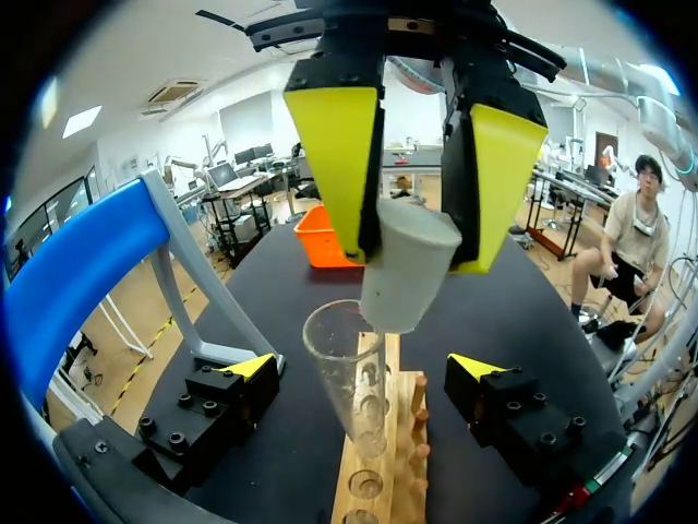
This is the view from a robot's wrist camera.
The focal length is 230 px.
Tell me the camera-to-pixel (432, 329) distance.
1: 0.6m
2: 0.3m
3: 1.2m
2
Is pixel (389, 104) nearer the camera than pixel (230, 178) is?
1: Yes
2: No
2
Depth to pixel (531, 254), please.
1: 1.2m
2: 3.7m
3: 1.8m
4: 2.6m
3
